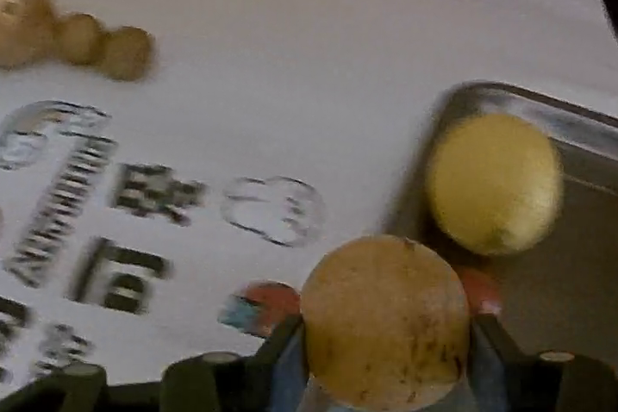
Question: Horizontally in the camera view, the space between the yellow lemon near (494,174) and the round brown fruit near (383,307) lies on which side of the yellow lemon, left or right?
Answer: Left.

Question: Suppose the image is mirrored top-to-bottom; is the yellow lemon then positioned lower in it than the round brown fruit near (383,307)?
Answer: Yes.

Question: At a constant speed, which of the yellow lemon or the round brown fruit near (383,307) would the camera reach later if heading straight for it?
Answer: The yellow lemon.

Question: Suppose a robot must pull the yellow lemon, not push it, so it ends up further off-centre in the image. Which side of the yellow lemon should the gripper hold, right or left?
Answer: Right.

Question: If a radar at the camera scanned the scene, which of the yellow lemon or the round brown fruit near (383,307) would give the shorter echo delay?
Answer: The round brown fruit.

